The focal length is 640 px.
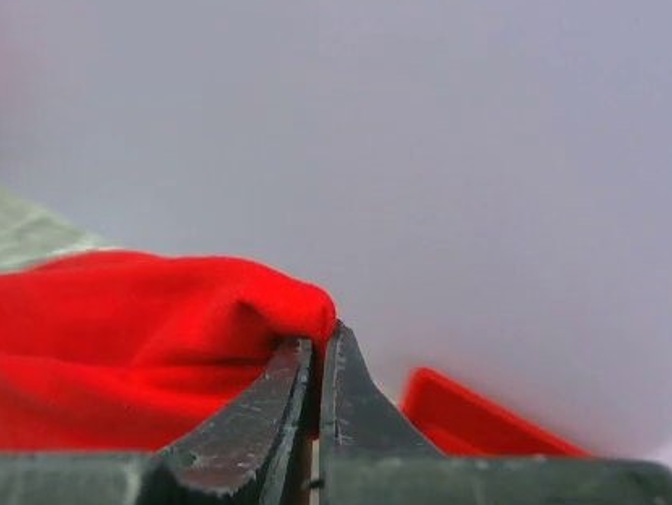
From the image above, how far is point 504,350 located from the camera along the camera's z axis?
0.704 metres

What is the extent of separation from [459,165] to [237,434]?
51.9cm

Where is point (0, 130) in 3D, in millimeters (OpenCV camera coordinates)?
(-400, -146, 763)

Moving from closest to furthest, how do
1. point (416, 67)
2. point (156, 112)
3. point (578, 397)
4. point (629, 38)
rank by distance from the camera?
point (629, 38)
point (416, 67)
point (156, 112)
point (578, 397)

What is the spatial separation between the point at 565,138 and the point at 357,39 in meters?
0.193

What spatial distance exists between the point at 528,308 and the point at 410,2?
1.078ft

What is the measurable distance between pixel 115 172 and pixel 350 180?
0.291m

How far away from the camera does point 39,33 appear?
2.135 ft

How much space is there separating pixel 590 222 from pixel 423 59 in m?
0.208

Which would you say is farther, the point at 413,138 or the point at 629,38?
the point at 413,138

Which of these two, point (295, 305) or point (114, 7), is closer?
point (295, 305)

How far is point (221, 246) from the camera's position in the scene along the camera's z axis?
75.8cm

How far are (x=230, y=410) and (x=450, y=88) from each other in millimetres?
481

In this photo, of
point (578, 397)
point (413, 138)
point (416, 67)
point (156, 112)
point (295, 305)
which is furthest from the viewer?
point (578, 397)

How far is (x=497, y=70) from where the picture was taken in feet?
1.674

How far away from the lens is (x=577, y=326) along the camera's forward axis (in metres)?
0.647

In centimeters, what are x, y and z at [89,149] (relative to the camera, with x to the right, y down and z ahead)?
(-28.1, -11.7, 73.1)

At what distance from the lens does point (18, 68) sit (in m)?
0.690

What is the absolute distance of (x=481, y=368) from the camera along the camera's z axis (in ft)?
2.409

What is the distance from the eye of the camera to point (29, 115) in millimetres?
730

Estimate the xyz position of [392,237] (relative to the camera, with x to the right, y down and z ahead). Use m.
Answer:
(0.059, -0.016, 0.658)

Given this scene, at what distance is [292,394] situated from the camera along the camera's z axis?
101 millimetres
